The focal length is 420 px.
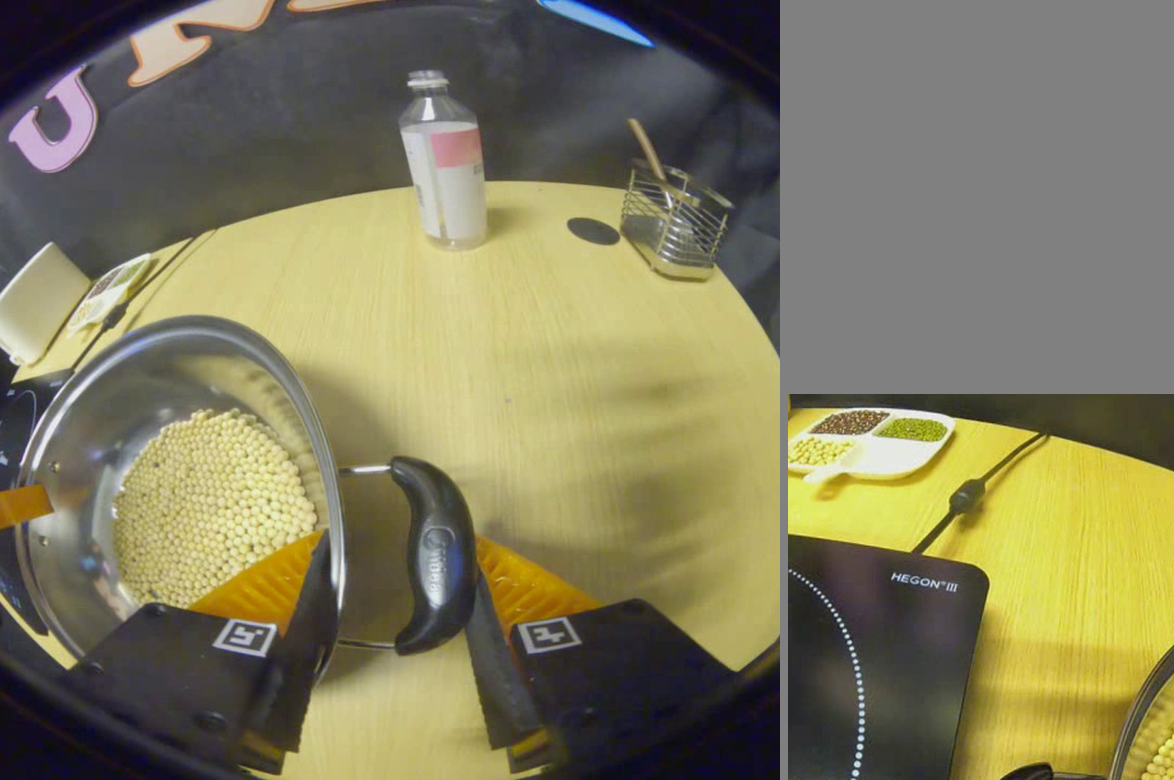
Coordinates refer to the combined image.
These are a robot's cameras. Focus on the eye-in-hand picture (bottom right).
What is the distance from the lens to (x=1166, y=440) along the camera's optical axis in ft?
1.312

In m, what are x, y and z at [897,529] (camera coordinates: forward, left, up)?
(0.297, 0.062, 0.049)

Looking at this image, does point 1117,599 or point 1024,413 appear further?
point 1024,413

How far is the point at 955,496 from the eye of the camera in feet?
0.958

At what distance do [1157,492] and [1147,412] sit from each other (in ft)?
0.354

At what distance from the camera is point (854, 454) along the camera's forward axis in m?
0.347

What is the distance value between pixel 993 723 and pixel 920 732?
0.071 meters

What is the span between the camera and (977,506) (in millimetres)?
327

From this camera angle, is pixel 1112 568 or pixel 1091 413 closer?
pixel 1112 568

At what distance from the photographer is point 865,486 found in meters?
0.334

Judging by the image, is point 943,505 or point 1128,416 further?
point 1128,416

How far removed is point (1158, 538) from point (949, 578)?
8.65 inches

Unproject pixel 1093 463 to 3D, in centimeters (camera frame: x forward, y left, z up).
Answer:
(40.4, -11.1, 15.3)

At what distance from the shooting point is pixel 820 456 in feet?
1.112

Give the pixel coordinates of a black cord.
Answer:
[976, 489]

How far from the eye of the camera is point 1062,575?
0.284 m

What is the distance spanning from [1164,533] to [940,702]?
281mm

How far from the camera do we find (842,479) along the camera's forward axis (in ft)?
1.113
